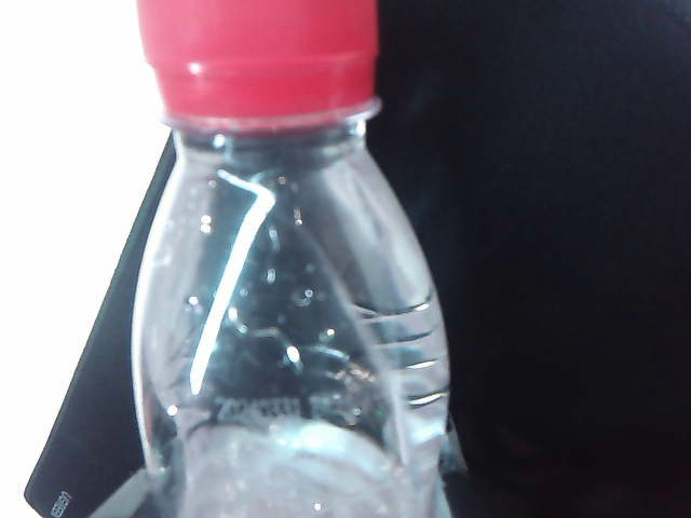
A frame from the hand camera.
What two moves in the plane at right angles to the fingers would put the TCP in line with the red cap? Answer in cm. Answer in JSON. Count left and down as positive. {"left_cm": 1.9, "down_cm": -6.2}
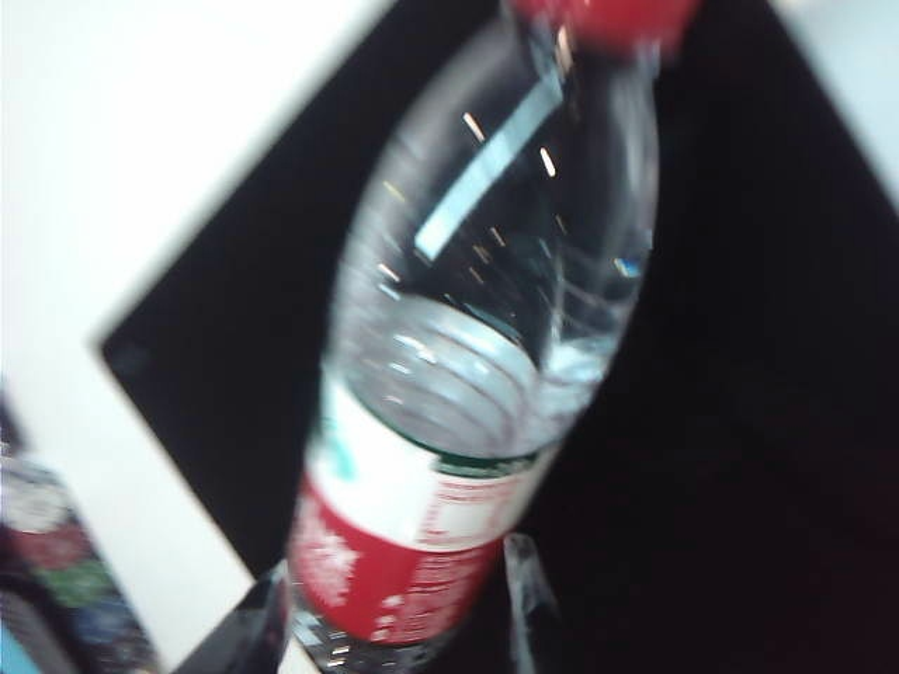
What two moves in the plane at right angles to the fingers would put the TCP in line with the plastic bottle? Answer in cm. Answer in JSON. Use signs: + is left and down. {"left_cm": -1.6, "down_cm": -2.9}
